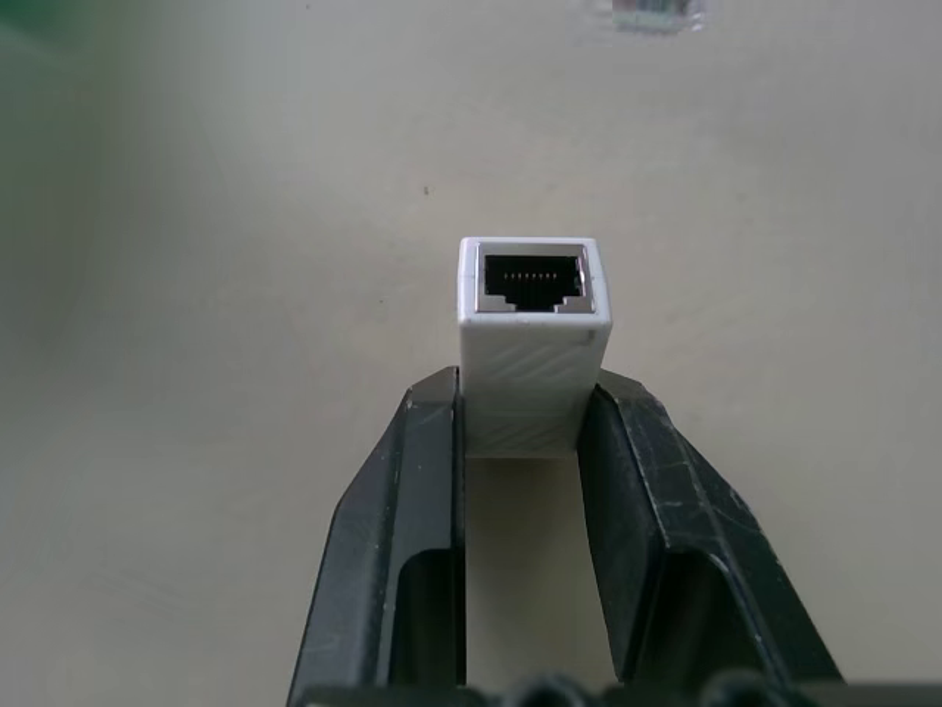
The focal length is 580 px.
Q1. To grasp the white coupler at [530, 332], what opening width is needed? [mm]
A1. 19 mm

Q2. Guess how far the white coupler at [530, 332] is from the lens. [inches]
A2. 3.0 in

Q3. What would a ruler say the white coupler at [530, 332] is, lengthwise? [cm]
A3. 3.5 cm

